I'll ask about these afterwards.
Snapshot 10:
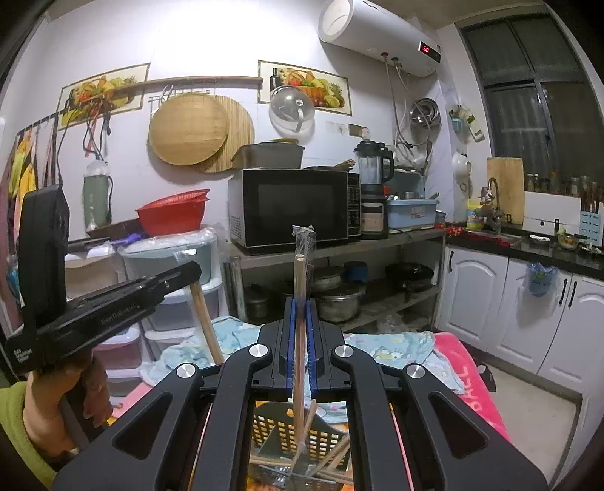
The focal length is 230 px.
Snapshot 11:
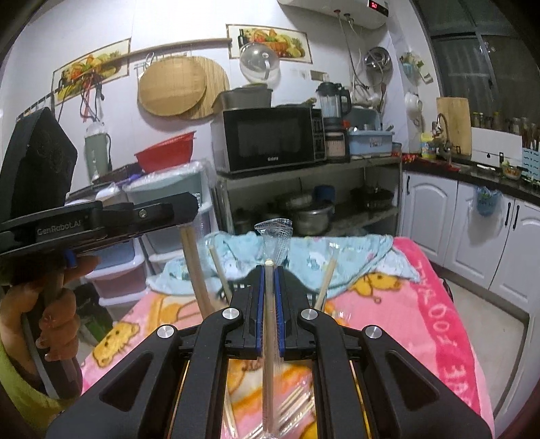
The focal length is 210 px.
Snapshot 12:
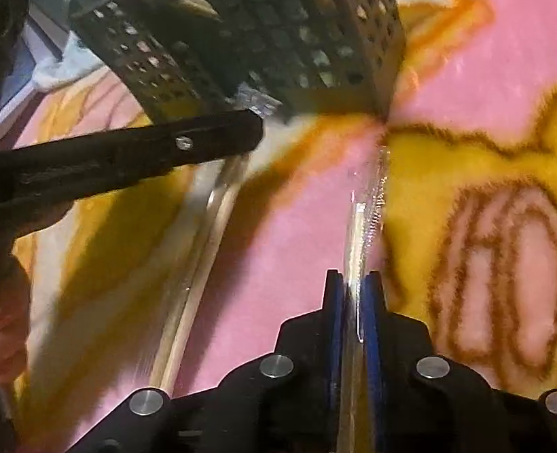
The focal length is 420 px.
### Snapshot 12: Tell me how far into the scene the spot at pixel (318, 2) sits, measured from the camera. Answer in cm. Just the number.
15.1

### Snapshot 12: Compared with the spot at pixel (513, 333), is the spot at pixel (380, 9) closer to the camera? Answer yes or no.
no

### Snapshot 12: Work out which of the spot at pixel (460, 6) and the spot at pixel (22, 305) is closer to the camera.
spot at pixel (22, 305)

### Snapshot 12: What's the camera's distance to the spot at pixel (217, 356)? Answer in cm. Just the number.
17.5

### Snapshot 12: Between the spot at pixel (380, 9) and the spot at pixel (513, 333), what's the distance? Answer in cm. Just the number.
15.8

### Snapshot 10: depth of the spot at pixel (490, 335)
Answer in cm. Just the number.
91.6

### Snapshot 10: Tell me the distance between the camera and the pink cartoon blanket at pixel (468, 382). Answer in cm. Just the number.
35.4

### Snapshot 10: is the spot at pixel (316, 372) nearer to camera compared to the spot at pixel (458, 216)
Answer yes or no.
yes

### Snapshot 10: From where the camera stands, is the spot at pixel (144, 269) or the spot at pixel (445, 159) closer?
spot at pixel (144, 269)

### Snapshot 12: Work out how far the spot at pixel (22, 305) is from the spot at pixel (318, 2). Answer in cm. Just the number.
17.4

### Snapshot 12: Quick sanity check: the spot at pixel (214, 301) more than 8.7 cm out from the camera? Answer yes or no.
yes

